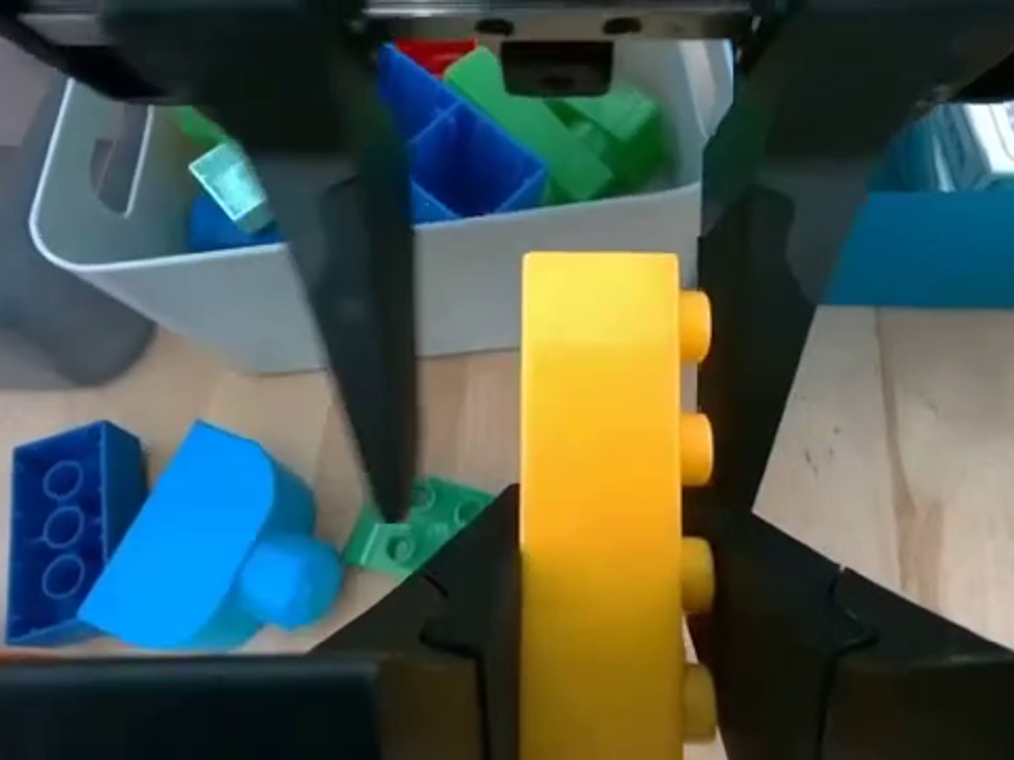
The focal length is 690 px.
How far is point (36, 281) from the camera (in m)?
0.208
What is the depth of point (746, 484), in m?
0.105
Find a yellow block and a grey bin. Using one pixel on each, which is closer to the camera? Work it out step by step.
Yellow block: at (592, 465), depth: about 8.5 cm
Grey bin: at (486, 296), depth: about 20.4 cm
Depths: 8.5 < 20.4
Closer to the camera: yellow block
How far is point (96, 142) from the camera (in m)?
0.214
